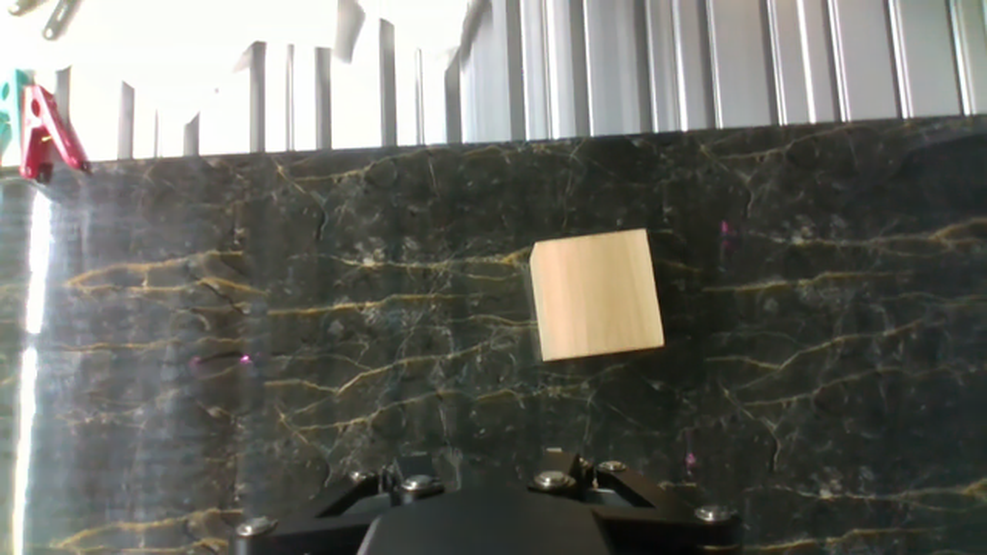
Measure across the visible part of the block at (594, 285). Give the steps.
True span ≈ 6.0 cm
Endpoints: (588, 237), (603, 353)
Span in the image = √((603 - 588)² + (353 - 237)²) = 117 px
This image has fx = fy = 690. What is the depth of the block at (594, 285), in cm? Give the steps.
Distance = focal length · true span / span in the image = 690 · 6.0 / 117 = 35.4 cm
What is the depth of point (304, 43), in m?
0.42
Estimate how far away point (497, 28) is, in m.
0.44
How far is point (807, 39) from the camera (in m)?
0.44
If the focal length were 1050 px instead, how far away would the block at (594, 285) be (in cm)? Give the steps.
Distance = focal length · true span / span in the image = 1050 · 6.0 / 117 = 53.8 cm
